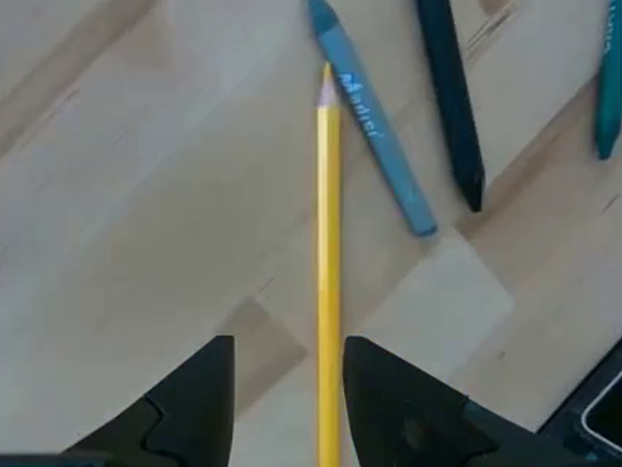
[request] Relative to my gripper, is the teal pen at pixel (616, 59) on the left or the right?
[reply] Easy: right.
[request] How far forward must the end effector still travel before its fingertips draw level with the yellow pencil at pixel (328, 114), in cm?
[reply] Looks like 7 cm.
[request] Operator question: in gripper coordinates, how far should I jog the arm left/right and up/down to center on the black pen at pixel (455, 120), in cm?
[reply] You'd move 6 cm right and 5 cm up.
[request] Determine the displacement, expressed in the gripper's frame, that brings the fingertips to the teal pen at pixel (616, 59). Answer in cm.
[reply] Go 12 cm right, 7 cm up and 10 cm forward.
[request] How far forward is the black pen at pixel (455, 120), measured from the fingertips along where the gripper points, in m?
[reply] Looks like 0.08 m.
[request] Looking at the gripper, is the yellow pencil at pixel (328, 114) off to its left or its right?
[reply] That's right.
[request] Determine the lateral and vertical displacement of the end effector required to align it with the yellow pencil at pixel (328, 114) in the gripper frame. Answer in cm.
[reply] Move 1 cm right and 5 cm up.
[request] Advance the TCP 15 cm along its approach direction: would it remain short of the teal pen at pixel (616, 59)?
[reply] Nope
